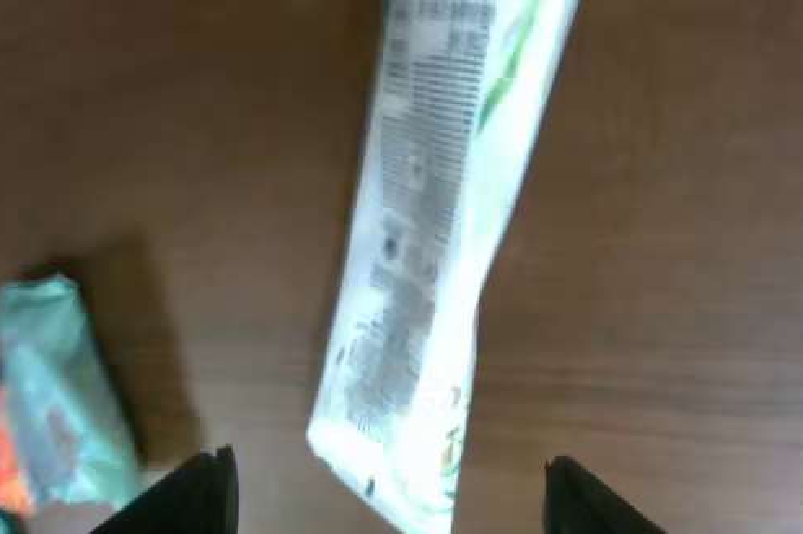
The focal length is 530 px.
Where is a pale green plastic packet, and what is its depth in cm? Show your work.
Location: (74, 438)
Edge pixels: (17, 284), (95, 502)
Size in the image = √((95 − 17)² + (502 − 284)²) = 232 px
Actual size ≈ 11.2 cm
Distance = focal length × actual size ÷ size in the image = 530 × 11.2 ÷ 232 = 25.6 cm
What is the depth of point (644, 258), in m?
0.172
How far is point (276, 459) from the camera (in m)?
0.249
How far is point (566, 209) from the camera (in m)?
0.178
